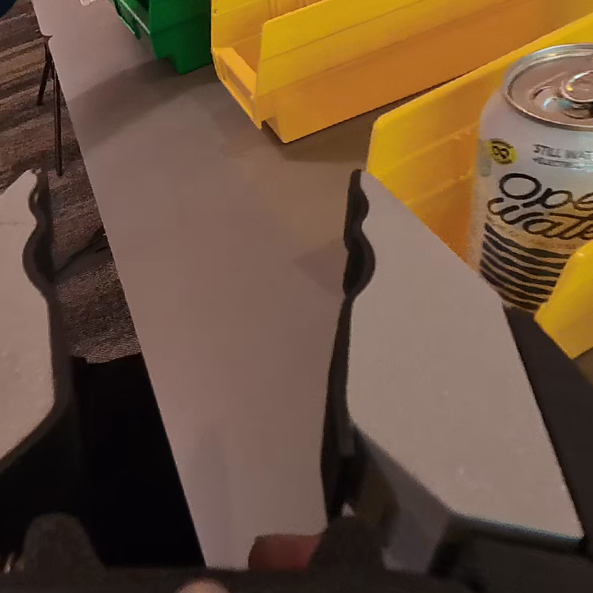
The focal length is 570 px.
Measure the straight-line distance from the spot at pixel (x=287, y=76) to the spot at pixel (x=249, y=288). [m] Around 0.148 m, point to point.
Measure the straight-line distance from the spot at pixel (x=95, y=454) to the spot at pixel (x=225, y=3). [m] Around 0.366 m, point to point.
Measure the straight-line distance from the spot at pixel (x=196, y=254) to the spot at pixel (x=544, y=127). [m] Around 0.216 m, point to point.
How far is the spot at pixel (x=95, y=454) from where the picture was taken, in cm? I'd estimate 45.6 cm.
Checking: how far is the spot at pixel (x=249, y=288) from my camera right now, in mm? About 339 mm.
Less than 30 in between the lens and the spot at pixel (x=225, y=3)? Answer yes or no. yes
